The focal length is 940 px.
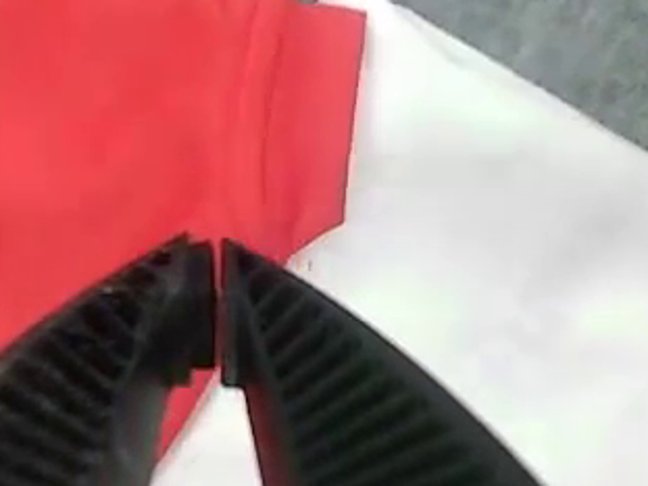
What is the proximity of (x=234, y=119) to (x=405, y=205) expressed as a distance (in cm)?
4.8

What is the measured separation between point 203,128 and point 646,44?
0.132m

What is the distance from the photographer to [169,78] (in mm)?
211

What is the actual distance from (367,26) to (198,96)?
0.143 feet

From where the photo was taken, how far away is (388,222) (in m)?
0.232

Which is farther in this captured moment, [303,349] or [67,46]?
[67,46]

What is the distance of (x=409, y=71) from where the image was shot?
0.733 ft

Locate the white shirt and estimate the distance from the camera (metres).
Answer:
(551, 301), 0.251 metres

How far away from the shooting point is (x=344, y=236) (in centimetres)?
22.8

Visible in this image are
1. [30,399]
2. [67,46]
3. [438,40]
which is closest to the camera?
[30,399]

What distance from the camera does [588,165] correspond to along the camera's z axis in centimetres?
24.4

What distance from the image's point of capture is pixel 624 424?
0.260 meters

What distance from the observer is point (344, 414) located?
10.2cm

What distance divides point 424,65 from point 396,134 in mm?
18

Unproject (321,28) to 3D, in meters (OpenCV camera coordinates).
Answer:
(0.000, -0.049, 0.214)

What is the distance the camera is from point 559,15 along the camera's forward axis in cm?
25.6

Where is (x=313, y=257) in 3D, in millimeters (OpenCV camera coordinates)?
(-3, 3, 227)
